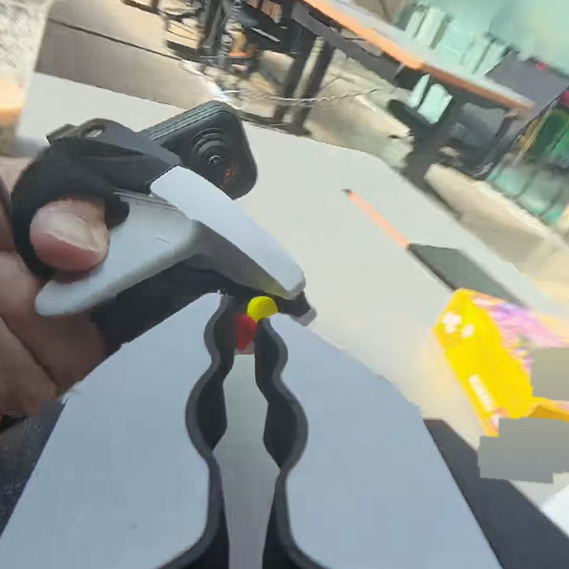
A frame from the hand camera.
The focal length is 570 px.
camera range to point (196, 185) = 16.6 cm
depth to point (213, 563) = 6.7 cm
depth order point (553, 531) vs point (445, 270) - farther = Point (445, 270)
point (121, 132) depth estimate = 18.6 cm
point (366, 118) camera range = 516.1 cm
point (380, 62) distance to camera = 255.3 cm
